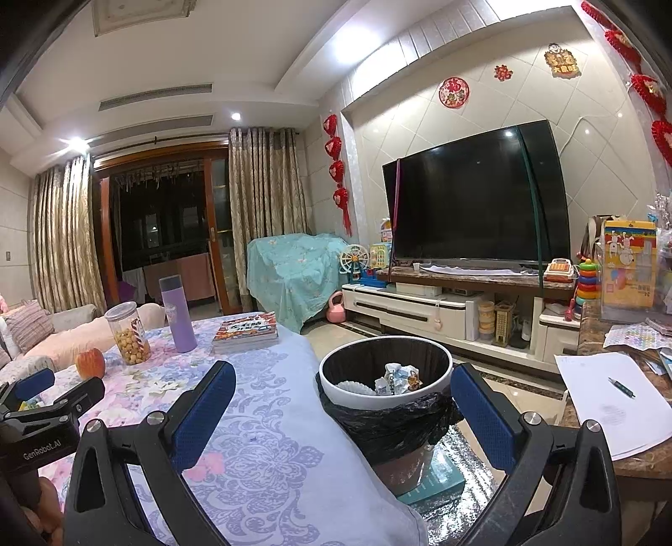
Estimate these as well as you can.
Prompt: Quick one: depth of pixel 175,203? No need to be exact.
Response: Roughly 2982 millimeters from the viewpoint.

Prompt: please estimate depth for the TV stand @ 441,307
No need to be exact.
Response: The TV stand @ 441,307 sits about 1323 millimeters away.

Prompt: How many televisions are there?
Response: One

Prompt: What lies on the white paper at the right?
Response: Pen

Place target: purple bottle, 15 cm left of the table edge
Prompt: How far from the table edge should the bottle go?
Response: 15 cm

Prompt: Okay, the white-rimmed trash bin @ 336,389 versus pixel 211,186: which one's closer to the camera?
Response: The nearer one is the white-rimmed trash bin @ 336,389.

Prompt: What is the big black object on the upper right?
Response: A television

